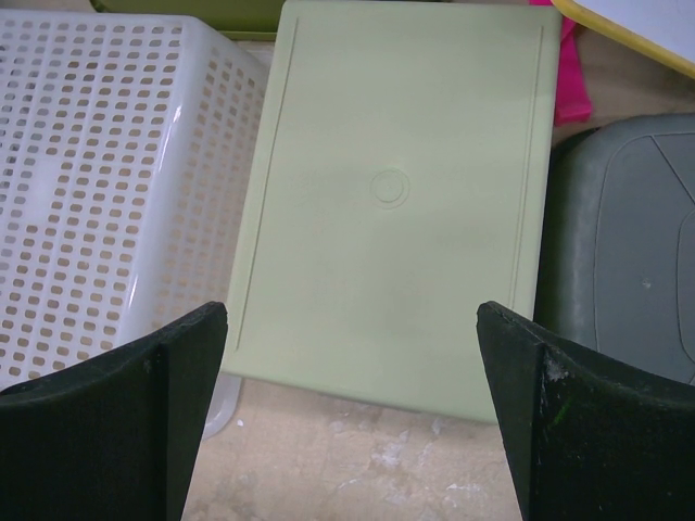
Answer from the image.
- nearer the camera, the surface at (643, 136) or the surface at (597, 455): The surface at (597, 455)
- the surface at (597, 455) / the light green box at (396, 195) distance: 21 cm
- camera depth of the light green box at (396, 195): 27 cm
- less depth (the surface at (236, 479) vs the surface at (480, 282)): The surface at (480, 282)
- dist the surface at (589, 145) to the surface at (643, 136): 3 cm
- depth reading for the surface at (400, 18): 28 cm
